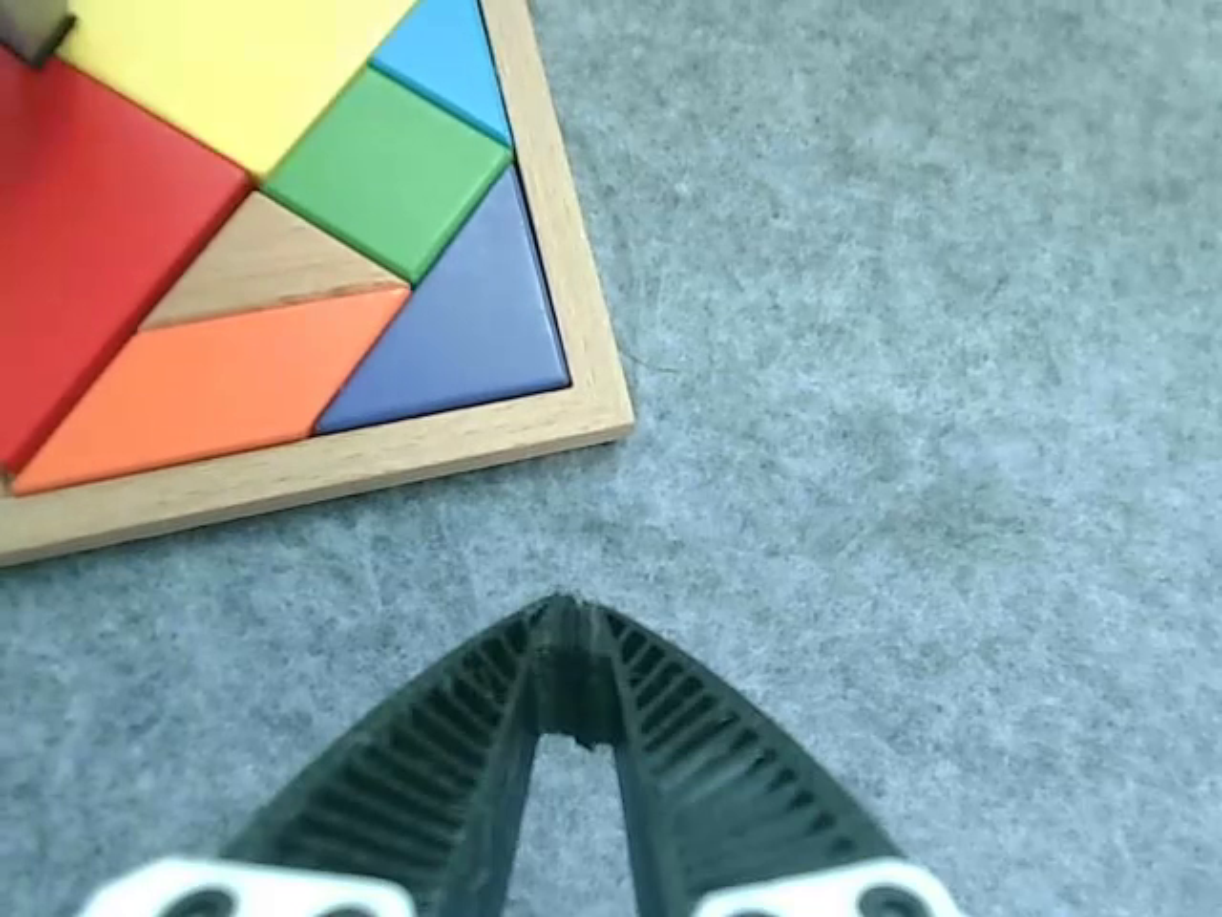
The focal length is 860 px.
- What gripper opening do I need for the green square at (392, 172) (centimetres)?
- 3.6 centimeters.
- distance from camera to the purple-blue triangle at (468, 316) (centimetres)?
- 16.8 centimeters.
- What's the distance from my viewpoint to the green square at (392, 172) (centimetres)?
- 17.2 centimeters.
